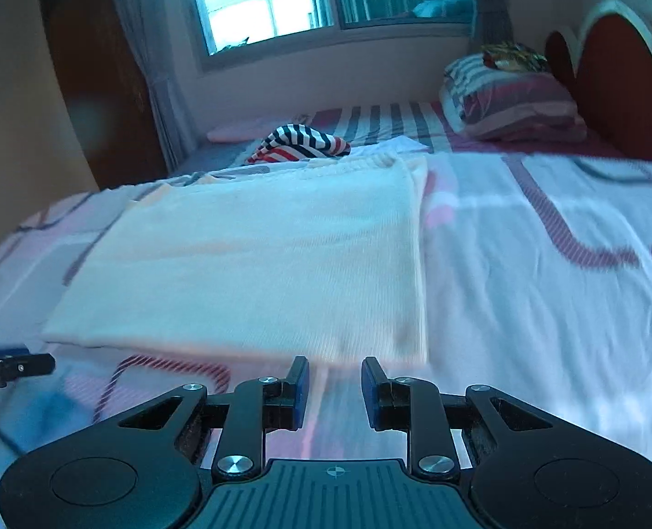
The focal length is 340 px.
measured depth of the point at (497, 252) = 24.8 cm
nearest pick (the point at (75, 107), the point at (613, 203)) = the point at (613, 203)
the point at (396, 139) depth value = 114.0 cm
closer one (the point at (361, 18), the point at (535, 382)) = the point at (535, 382)
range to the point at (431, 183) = 34.8 cm
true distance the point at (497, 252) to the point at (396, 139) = 99.8 cm
